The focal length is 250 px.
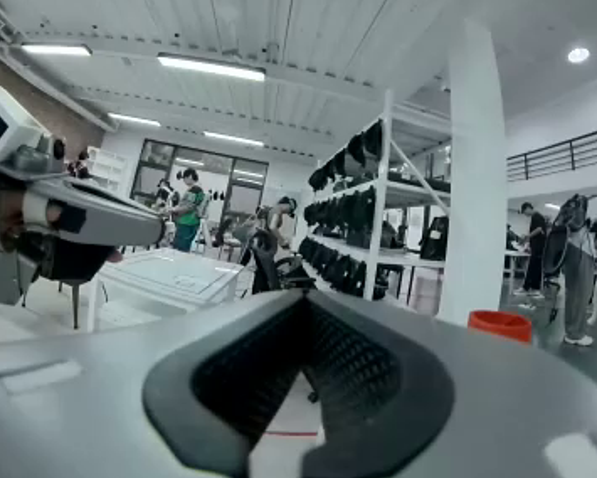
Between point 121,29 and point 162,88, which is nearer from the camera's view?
point 121,29

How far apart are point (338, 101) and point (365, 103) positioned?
62.6cm

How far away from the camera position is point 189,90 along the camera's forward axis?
335.1cm

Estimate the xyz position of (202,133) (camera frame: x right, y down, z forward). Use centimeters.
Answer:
(-197.3, -203.3, 463.4)

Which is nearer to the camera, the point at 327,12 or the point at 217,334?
the point at 217,334

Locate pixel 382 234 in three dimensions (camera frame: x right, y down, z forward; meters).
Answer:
(0.645, -0.016, 1.924)

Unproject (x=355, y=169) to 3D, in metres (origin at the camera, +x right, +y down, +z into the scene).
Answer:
(0.493, -0.584, 2.078)

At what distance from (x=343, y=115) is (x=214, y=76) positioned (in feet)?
6.68

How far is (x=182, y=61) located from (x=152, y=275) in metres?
2.14

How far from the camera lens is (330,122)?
12.796 ft

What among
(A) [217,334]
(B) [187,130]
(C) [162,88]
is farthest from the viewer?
(B) [187,130]

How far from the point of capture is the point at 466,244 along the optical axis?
4.029ft

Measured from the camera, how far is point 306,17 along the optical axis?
1.62 metres

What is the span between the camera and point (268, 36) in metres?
1.94

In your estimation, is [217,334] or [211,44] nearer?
[217,334]

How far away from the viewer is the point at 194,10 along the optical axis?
163.8 centimetres

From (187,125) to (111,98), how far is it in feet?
5.28

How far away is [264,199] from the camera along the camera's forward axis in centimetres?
497.2

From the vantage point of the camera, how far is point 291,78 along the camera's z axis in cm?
246.0

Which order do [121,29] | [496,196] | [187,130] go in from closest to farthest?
[496,196], [121,29], [187,130]

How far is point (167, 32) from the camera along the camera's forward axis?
1.97 meters

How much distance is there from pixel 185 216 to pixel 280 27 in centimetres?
281.5

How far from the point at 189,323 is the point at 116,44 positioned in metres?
3.72
